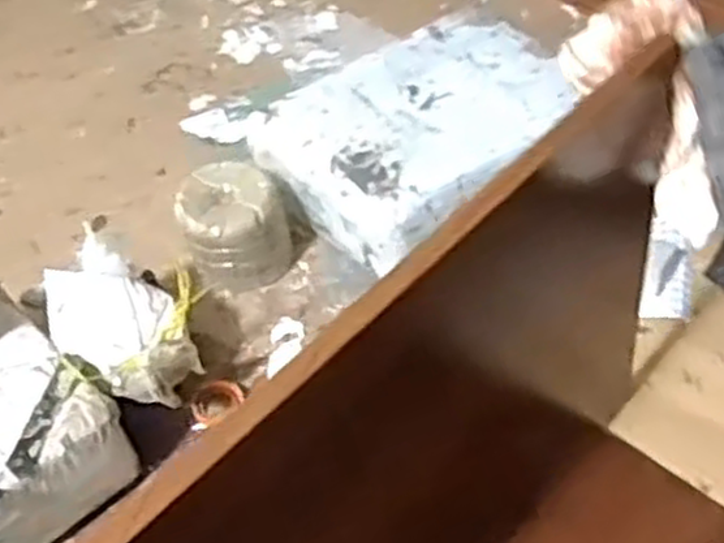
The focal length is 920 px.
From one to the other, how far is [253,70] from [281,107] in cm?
22.9

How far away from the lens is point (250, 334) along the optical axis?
0.840m

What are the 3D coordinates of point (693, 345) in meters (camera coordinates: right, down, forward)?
(0.288, 0.064, 0.770)

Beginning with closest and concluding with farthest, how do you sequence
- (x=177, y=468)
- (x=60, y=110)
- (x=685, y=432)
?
(x=177, y=468)
(x=685, y=432)
(x=60, y=110)

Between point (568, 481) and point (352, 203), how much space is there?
313 mm

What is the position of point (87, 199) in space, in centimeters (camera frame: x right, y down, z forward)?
(-27.0, -7.0, 96.8)

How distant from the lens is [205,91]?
1073 millimetres

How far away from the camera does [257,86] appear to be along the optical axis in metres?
1.072

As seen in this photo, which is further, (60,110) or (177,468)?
(60,110)

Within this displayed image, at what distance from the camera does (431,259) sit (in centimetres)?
39.0

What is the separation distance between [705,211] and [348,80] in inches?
19.07

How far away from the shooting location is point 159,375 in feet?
2.325

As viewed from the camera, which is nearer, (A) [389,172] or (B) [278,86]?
(A) [389,172]

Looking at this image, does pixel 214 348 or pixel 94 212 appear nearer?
pixel 214 348

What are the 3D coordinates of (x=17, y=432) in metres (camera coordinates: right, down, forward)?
(-0.238, 0.114, 0.671)

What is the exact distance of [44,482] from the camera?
2.175ft

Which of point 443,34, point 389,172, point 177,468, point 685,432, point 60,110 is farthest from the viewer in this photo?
point 60,110

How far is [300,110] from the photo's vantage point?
2.876ft

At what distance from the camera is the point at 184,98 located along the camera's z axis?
42.06 inches

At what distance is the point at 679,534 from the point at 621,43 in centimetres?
34.1

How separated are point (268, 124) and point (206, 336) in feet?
0.671

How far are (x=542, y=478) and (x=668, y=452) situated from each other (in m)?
0.123

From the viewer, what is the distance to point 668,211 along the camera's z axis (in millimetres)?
505
